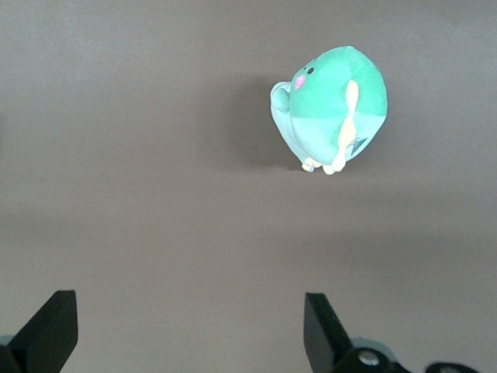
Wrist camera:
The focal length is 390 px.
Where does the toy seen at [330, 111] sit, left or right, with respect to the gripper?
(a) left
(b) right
(b) right
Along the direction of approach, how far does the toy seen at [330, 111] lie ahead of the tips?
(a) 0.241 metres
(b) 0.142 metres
(a) 0.241 metres
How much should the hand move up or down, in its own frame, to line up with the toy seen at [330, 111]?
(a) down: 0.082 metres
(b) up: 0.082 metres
(b) up: 0.082 metres
